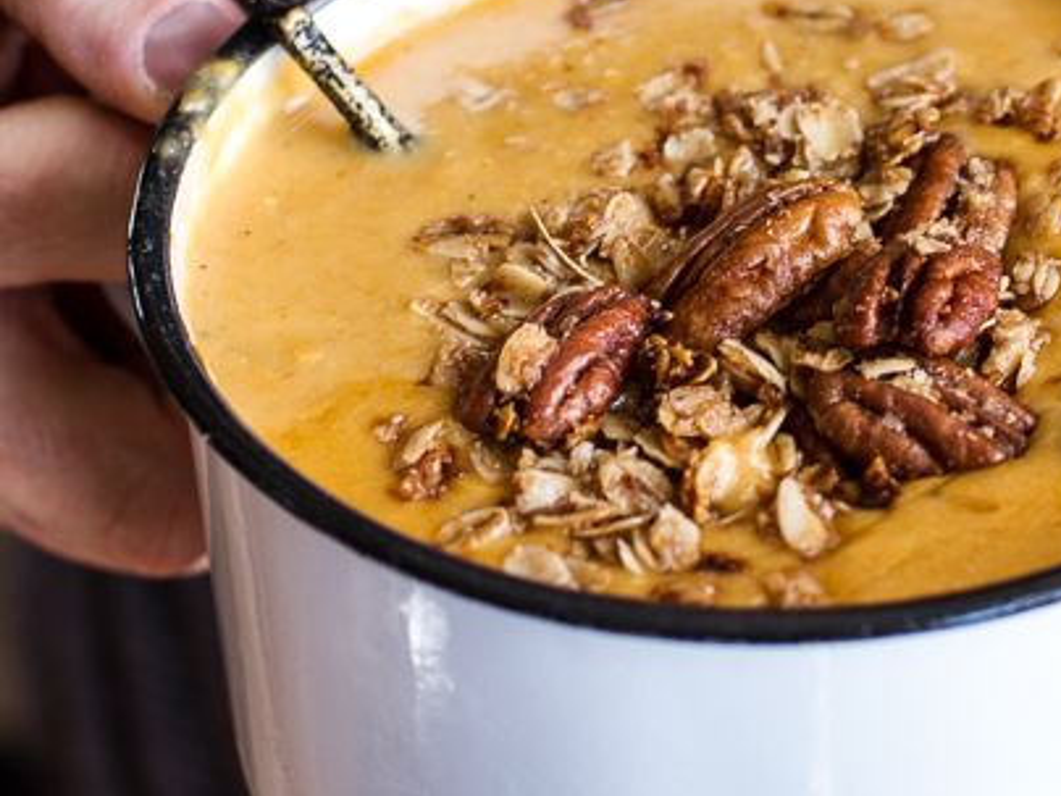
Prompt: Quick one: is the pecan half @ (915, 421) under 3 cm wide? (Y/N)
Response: Y

